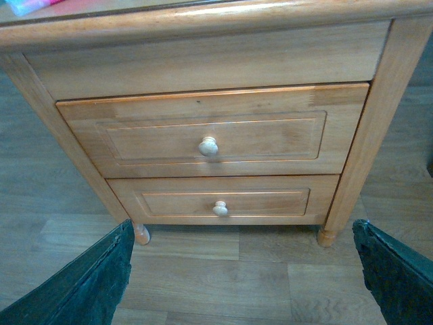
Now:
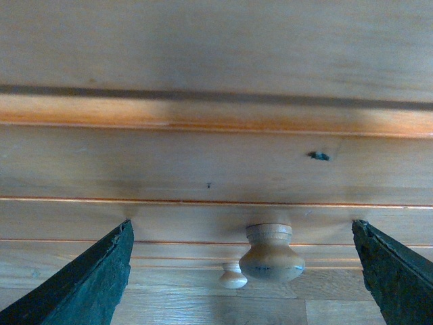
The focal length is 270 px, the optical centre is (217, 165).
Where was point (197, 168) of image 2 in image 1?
[179, 110]
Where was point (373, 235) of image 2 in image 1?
on the gripper
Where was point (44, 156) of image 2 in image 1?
[151, 109]
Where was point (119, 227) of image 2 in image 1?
on the gripper
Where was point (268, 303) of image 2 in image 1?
[261, 265]
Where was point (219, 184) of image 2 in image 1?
[185, 115]
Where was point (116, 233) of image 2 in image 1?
on the gripper
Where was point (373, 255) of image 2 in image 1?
on the gripper
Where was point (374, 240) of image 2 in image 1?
on the gripper
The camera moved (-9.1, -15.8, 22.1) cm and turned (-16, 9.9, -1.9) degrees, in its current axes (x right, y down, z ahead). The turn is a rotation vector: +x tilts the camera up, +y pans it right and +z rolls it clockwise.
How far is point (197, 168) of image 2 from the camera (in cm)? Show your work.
Same point in image 1: (179, 110)
Lens distortion: small
Without the rotation = (179, 110) rotated by (16, -9.9, 1.9) degrees = (126, 17)
Parallax in y = 17 - 168 = -151 px
Pixels from centre = 17 - 165 = -148 px
Depth = (focal length × move down - pixels from centre × move ahead) / parallax = (270 × (-15.8) - (-148) × 22.1) / (-151) = (-4266 - (-3270.8)) / (-151) = -995.2 / (-151) = 6.6 cm
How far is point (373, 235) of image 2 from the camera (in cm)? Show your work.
Same point in image 1: it moves with the camera, so can't triangulate
Depth ≈ 8.6 cm
